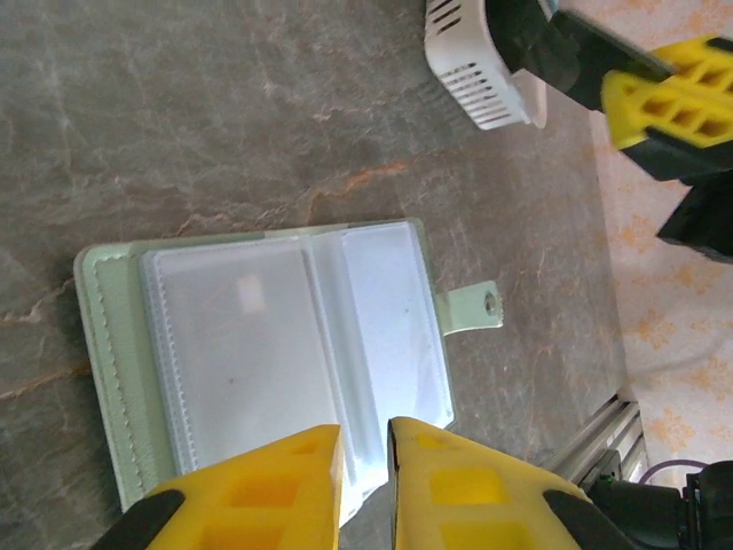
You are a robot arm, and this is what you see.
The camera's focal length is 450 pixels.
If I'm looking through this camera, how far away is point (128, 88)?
0.123 metres.
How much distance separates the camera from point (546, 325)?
0.375 metres.
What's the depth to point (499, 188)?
0.334 metres.
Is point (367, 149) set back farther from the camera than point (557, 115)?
No.
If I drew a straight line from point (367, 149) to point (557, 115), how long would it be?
0.393 metres.
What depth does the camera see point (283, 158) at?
0.165 metres.
